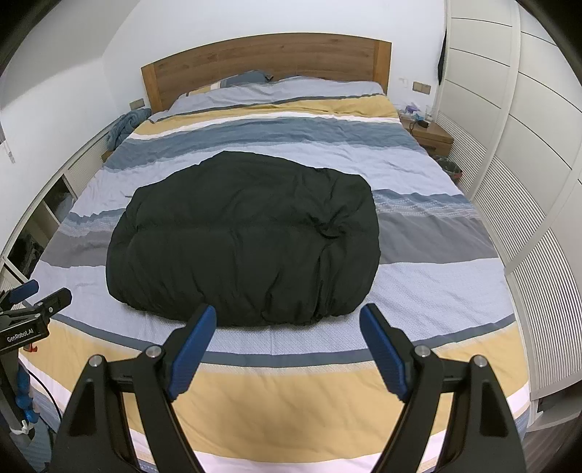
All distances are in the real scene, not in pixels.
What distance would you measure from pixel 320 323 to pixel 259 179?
29.1 centimetres

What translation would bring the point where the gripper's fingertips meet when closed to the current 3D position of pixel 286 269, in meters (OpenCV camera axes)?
(-0.003, 0.002, 0.221)

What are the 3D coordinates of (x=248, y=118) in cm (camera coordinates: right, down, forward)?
(-20.0, -64.9, 101.9)

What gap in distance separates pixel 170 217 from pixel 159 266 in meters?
0.100

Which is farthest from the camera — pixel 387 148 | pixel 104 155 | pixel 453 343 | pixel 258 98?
pixel 104 155

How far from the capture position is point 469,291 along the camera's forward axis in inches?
15.20

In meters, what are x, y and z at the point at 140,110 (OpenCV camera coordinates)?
(-1.177, -1.073, 1.256)

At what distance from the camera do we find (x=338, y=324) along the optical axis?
1.239 ft

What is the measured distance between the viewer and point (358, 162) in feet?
2.339

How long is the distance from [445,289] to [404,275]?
11.1cm

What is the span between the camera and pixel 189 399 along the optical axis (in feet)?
0.961

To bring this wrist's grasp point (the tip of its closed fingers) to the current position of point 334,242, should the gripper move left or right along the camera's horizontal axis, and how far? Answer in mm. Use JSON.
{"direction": "right", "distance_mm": 78}

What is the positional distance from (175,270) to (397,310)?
1.341 feet

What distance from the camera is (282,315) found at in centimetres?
34.0

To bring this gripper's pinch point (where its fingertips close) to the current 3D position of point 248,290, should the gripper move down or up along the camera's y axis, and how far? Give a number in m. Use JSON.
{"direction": "down", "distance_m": 0.035}

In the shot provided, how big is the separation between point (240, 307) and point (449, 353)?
1.320 feet

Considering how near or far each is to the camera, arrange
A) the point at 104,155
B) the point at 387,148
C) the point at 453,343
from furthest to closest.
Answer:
the point at 104,155, the point at 387,148, the point at 453,343

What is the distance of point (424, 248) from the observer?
0.468m

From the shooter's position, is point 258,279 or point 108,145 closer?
point 258,279

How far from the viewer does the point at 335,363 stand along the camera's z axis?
334mm

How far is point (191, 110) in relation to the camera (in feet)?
3.740

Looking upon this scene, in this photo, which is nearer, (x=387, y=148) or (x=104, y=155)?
(x=387, y=148)

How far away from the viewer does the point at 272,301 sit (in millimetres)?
334

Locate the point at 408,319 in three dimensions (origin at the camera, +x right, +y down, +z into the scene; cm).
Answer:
(22.8, 14.2, 36.4)

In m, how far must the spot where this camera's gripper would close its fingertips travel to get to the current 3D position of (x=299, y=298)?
0.219

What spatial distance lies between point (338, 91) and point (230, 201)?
1.126 metres
